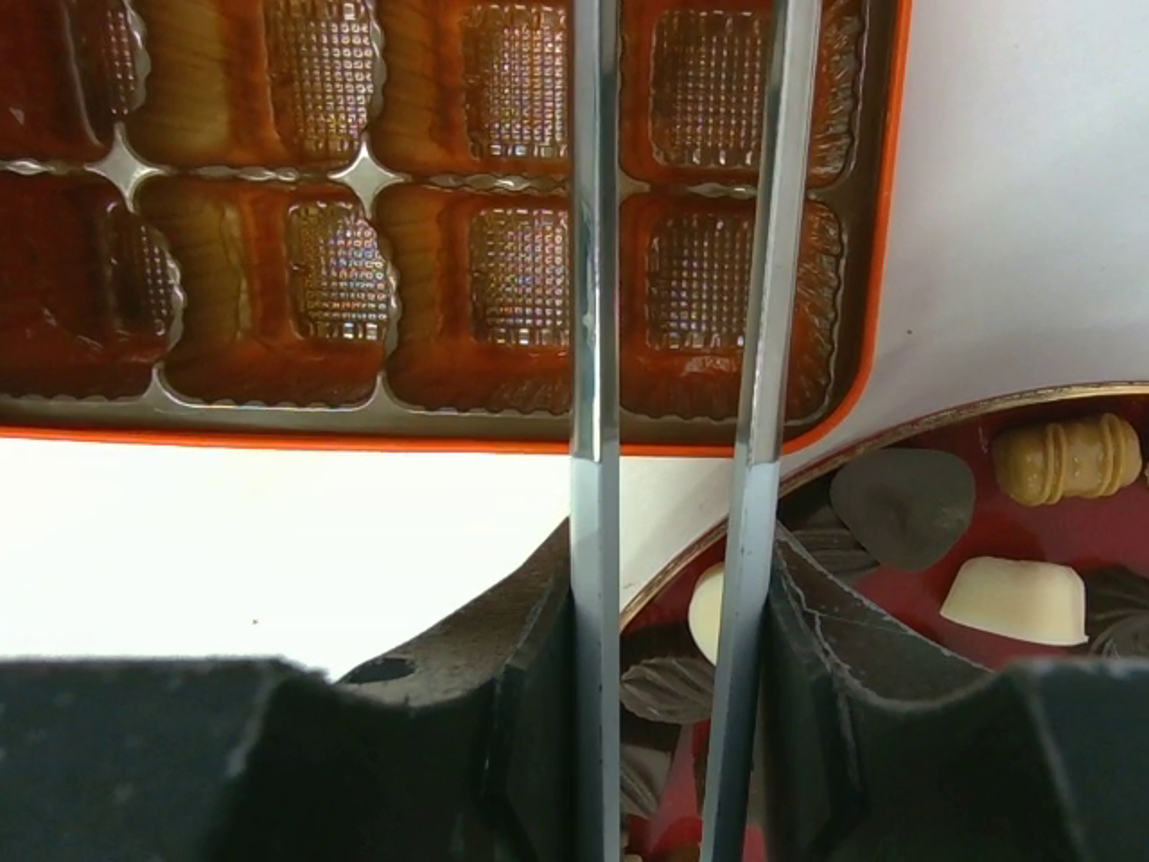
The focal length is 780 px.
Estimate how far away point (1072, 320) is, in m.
0.194
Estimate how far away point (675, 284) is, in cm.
18.4
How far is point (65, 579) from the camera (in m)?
0.214
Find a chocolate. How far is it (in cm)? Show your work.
Pixel: (902, 492)
Opposite edges: (860, 541), (953, 456)
Size in pixels = √((953 - 860)² + (541 - 456)²) = 126 px
Actual size ≈ 3.0 cm
Distance from the camera = focal length · actual size / size in pixels = 780 · 3.0 / 126 = 18.6 cm
